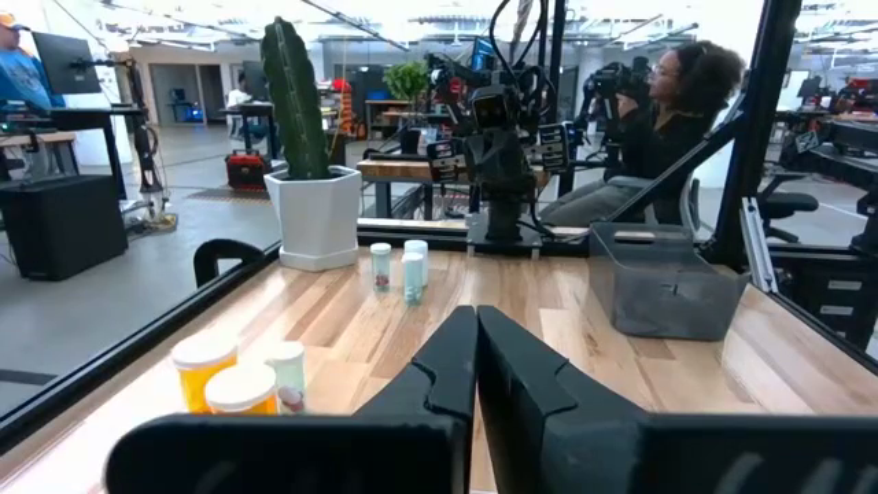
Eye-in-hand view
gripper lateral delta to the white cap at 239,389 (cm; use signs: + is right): -14.7
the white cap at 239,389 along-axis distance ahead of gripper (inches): 5.9
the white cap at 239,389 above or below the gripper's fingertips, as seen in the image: below
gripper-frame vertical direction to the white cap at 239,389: down
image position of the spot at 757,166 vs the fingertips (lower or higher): higher
